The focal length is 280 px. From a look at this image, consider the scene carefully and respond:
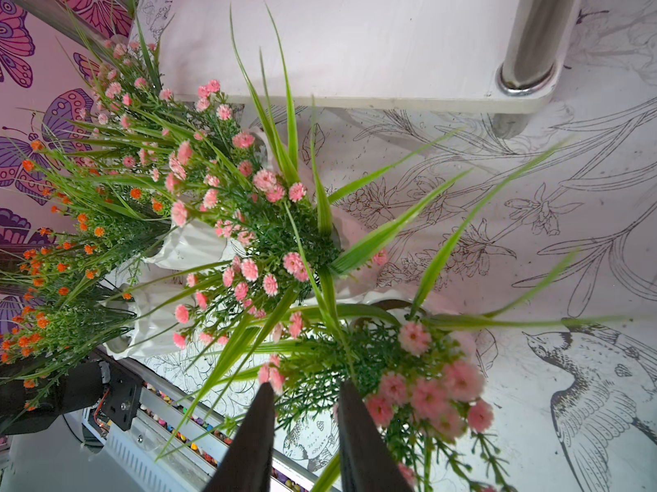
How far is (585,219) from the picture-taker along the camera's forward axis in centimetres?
22.2

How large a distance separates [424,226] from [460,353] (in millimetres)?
195

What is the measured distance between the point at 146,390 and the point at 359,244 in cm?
43.1

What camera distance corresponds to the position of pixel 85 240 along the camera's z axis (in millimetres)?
252

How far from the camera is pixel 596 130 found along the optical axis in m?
0.227

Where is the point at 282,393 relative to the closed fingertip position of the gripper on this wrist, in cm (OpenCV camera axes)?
(-1.1, 0.7, 1.7)

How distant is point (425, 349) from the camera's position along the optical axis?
10.3 centimetres

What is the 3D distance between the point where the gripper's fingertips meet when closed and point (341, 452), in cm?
2.0

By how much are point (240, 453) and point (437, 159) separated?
0.269 meters

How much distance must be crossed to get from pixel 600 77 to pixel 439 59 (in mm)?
126

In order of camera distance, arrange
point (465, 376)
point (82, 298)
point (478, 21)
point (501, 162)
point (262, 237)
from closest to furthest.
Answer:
point (465, 376), point (262, 237), point (478, 21), point (501, 162), point (82, 298)

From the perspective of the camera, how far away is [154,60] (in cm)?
30.1

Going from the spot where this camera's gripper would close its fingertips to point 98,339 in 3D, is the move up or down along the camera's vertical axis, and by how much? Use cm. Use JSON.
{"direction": "down", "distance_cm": 4.8}

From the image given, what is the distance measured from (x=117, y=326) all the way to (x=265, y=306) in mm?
252

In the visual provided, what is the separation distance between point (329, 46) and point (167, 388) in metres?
0.448

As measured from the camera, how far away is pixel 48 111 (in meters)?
0.541

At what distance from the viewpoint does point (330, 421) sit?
10.83 inches

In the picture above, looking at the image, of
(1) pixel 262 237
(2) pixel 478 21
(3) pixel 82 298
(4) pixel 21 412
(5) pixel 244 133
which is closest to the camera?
(1) pixel 262 237

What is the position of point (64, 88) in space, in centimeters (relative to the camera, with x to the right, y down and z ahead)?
(-58.9, -32.8, 56.0)

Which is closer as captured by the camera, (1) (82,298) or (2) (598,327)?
(2) (598,327)

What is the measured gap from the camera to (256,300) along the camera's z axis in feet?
0.520

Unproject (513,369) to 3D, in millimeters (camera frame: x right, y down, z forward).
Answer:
(139, 87, 226)

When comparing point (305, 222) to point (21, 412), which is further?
point (21, 412)

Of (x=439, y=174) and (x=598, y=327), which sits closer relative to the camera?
(x=598, y=327)

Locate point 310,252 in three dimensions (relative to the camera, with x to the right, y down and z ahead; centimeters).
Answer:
(-1.1, 0.3, 16.3)

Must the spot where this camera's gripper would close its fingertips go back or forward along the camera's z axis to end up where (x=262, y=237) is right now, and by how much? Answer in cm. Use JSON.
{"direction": "forward", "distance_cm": 5.5}

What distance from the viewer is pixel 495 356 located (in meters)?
0.232
